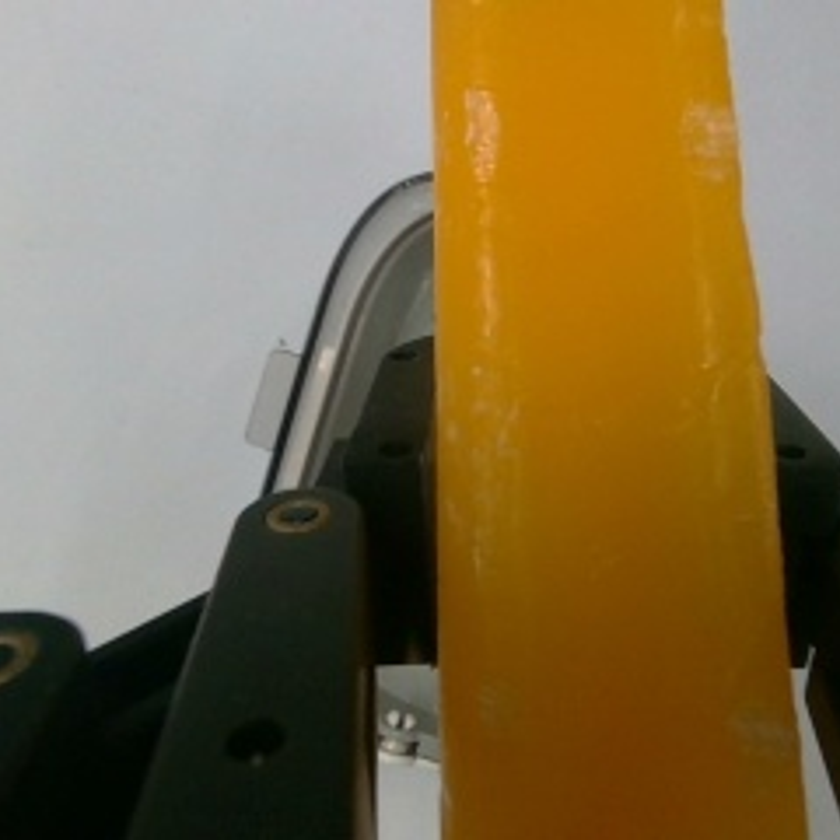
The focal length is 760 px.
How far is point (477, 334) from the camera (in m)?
0.075
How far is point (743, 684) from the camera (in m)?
0.070
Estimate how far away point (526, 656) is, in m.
0.070
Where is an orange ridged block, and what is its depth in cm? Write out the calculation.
Location: (621, 736)
Edges: (439, 422), (768, 417)
Apparent size = √((768 - 439)² + (422 - 417)²) = 329 px
Physical size ≈ 3.2 cm
Depth = focal length × physical size / apparent size = 760 × 3.2 / 329 = 7.4 cm
